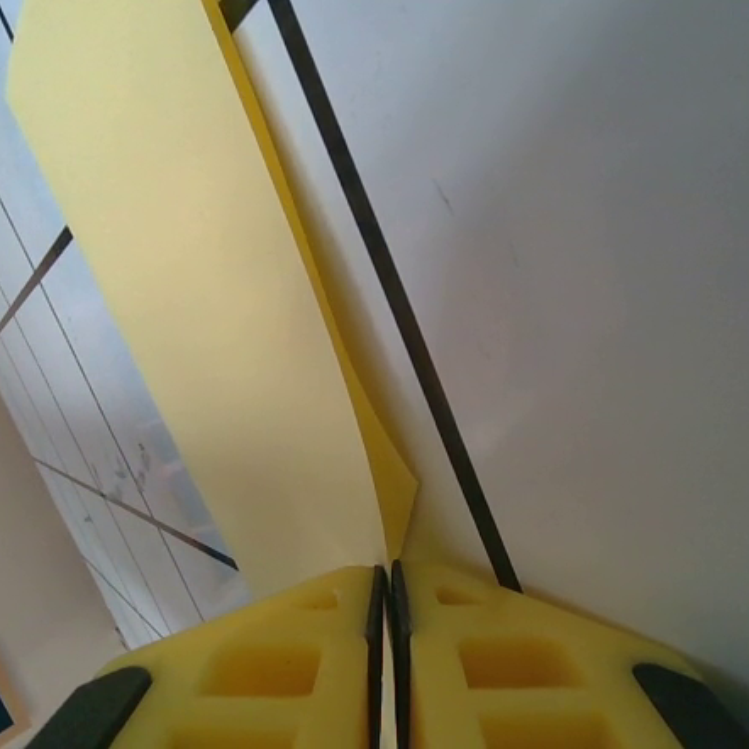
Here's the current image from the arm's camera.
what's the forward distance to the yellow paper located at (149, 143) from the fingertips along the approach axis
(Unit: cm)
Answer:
4.4
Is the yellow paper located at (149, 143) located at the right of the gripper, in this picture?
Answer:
no
